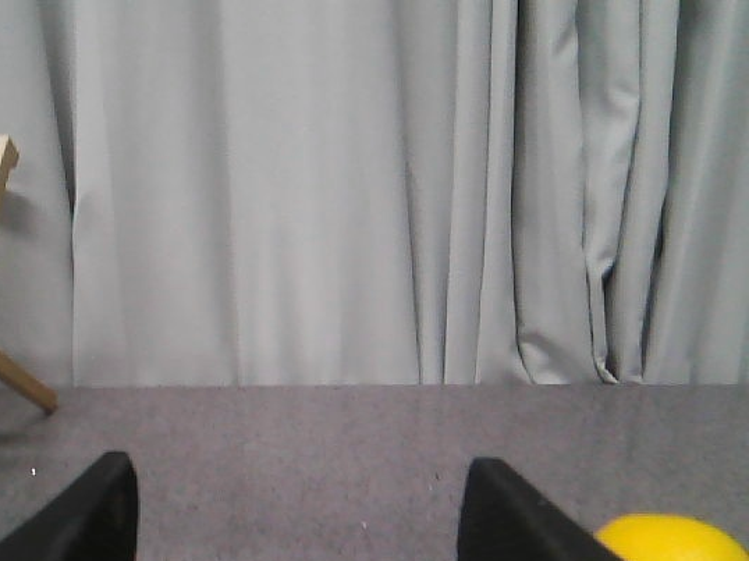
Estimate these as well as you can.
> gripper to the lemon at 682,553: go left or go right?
My answer: right.
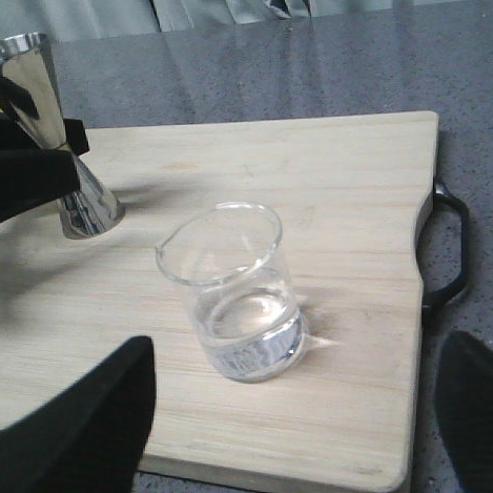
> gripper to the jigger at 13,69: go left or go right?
My answer: left.
